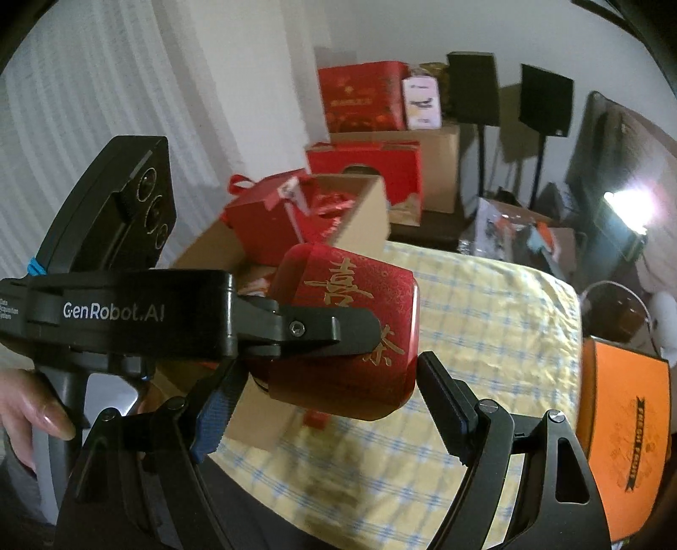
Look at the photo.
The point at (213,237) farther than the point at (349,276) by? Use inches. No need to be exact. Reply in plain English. 11 in, approximately.
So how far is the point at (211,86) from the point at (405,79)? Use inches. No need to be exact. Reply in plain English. Just about 20 in.
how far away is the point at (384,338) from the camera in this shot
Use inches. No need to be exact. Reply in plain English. Looks like 4 in.
